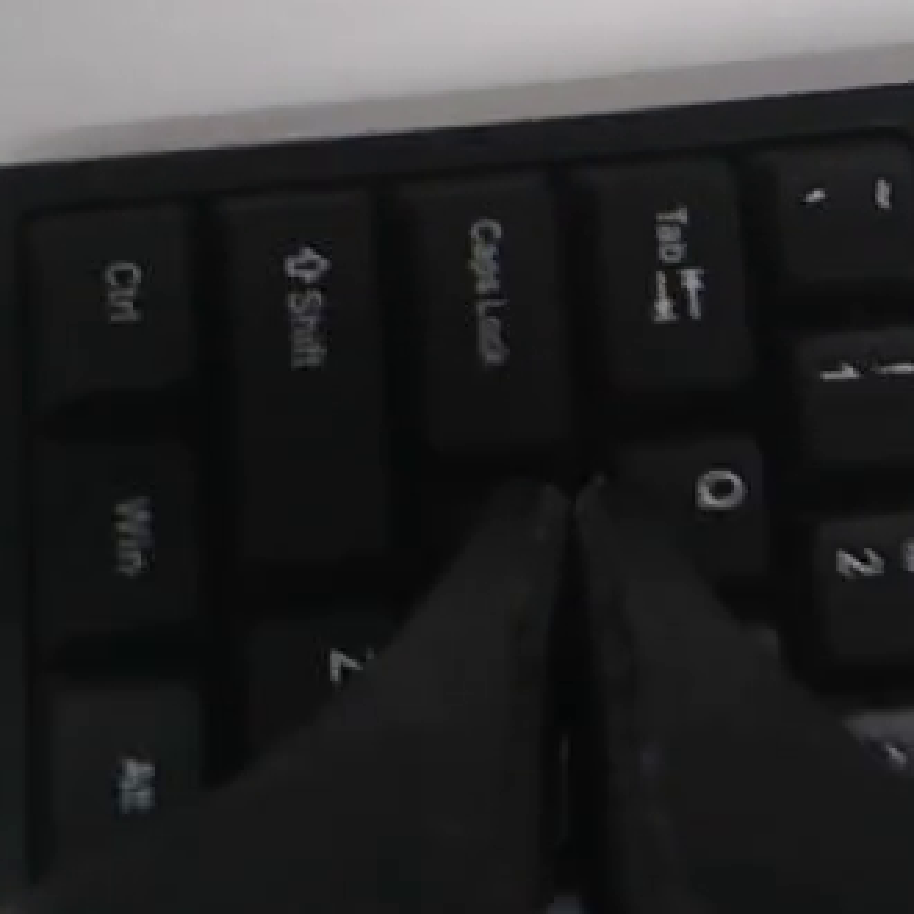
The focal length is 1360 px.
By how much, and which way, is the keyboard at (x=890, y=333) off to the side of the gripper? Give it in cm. It's 3 cm to the right.
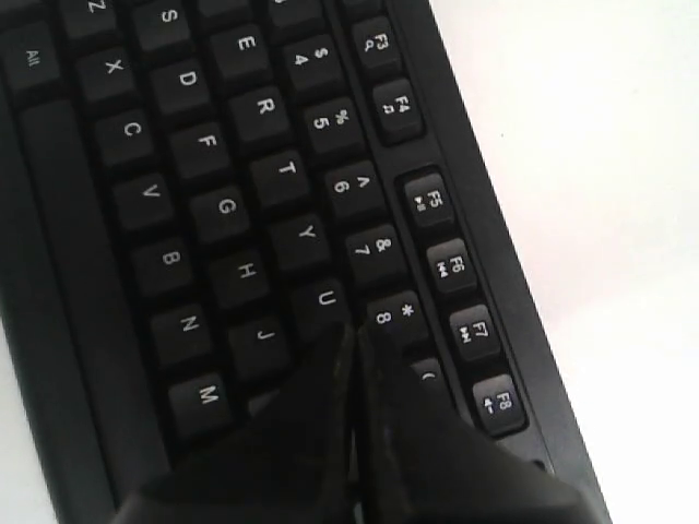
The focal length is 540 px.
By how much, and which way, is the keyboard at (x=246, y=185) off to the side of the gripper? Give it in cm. It's 3 cm to the left.
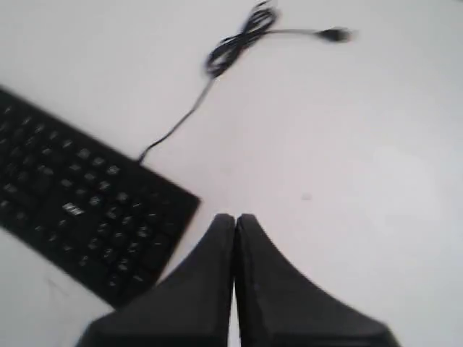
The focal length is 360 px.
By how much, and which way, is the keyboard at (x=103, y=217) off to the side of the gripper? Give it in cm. It's 13 cm to the left.
